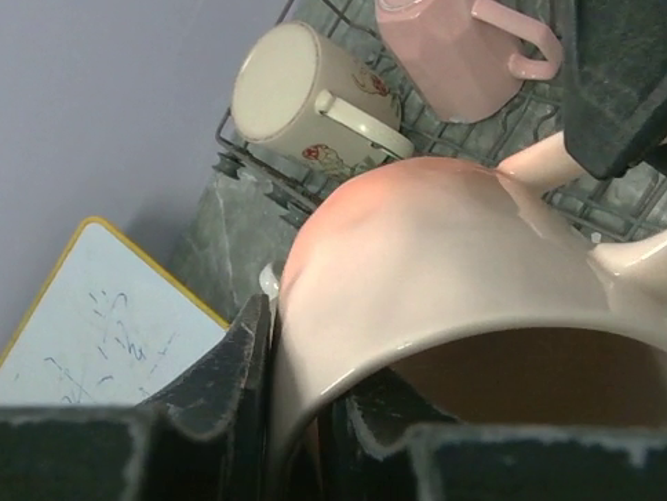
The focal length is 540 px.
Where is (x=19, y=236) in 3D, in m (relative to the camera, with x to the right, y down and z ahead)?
(-0.331, -0.015, 0.550)

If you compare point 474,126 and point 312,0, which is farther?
point 312,0

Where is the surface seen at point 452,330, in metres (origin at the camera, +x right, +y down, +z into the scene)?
(0.017, 0.012, 0.080)

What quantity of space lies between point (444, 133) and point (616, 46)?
1.175 ft

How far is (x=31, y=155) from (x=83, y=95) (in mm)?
80

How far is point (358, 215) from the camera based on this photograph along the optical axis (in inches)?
4.70

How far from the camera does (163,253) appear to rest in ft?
2.19

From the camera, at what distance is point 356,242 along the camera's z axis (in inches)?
4.30

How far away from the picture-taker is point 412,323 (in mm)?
83

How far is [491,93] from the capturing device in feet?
1.32

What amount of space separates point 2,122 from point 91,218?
4.85 inches

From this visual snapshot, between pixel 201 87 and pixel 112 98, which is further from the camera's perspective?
pixel 201 87

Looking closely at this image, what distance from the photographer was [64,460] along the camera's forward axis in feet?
0.10

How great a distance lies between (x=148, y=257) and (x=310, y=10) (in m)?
0.34

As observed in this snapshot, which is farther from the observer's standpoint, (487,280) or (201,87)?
(201,87)

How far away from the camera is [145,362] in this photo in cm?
52.7

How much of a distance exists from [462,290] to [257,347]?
0.05m

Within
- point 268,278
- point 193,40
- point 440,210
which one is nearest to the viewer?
point 440,210

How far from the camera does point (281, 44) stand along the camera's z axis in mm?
425

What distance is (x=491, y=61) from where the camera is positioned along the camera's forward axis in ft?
1.25

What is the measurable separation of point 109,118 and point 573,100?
54.4 centimetres

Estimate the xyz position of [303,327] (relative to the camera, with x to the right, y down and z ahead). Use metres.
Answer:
(-0.006, 0.014, 0.100)

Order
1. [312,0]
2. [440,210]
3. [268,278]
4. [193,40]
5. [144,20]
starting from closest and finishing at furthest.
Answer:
1. [440,210]
2. [268,278]
3. [144,20]
4. [193,40]
5. [312,0]
